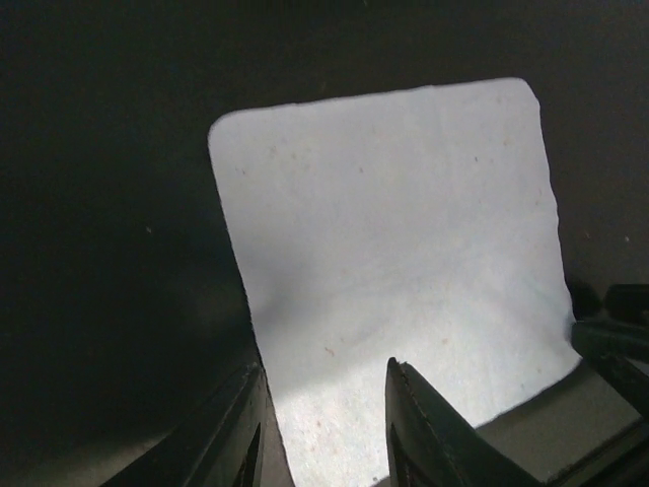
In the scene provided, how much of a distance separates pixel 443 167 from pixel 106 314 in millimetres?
125

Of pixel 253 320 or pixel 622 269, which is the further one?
pixel 622 269

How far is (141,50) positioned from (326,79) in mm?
57

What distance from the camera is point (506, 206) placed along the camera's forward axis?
0.545 feet

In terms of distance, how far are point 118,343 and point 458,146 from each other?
0.14 meters

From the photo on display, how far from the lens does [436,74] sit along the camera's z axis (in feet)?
0.50

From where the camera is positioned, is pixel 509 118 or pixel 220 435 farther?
pixel 509 118

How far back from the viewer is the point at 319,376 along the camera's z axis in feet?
0.44

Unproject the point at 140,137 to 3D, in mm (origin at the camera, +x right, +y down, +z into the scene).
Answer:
(-52, -31, 112)

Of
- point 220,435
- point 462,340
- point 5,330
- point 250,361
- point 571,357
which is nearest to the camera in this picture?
point 220,435

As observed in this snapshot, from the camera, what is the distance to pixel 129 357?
0.11 meters

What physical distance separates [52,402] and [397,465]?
9.1 centimetres

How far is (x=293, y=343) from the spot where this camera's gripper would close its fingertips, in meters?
0.04

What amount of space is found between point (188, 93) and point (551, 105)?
15.4cm

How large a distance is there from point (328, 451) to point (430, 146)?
116 millimetres

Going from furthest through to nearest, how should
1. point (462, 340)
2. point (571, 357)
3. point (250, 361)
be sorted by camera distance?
point (571, 357) → point (462, 340) → point (250, 361)

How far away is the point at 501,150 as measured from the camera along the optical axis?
0.17 m

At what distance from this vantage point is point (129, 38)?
11.0 centimetres

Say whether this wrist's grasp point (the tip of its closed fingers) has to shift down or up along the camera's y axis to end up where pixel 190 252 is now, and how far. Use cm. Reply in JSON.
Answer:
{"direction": "up", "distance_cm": 3.1}

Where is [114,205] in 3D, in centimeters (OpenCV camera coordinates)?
(-5.9, -1.1, 11.0)

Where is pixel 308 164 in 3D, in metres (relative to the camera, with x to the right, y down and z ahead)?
(-0.005, -0.027, 0.132)

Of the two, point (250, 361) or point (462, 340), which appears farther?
point (462, 340)

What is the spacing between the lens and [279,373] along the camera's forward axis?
0.13 meters

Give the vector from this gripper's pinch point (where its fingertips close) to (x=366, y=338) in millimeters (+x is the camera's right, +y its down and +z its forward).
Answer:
(14, 0, 45)

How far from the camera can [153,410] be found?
0.375 ft

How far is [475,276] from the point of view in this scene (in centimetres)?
16.0

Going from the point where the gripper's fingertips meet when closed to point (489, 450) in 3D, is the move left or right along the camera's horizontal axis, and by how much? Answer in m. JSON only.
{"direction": "right", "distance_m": 0.023}
